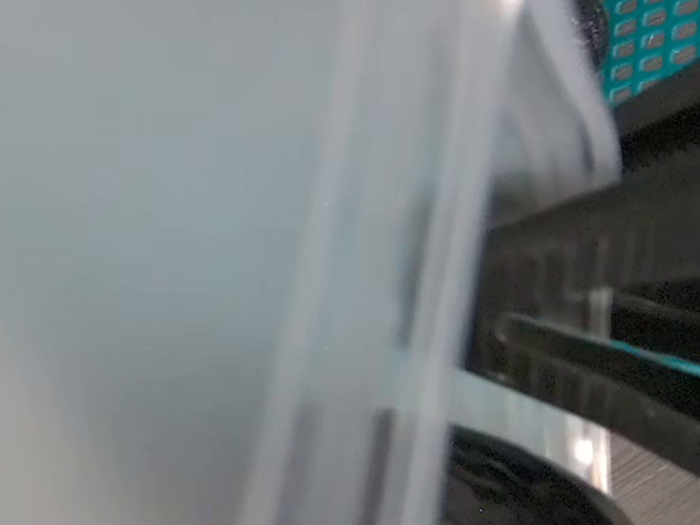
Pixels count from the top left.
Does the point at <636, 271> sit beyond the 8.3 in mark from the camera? No
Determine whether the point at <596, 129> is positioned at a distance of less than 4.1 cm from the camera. No
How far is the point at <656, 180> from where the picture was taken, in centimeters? I'd say 8.3 cm.
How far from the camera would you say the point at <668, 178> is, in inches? Roughly 3.2 in from the viewpoint.
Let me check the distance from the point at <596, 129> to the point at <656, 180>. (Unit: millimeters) It comes to 17 mm.
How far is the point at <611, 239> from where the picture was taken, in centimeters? I'd estimate 8.5 cm.
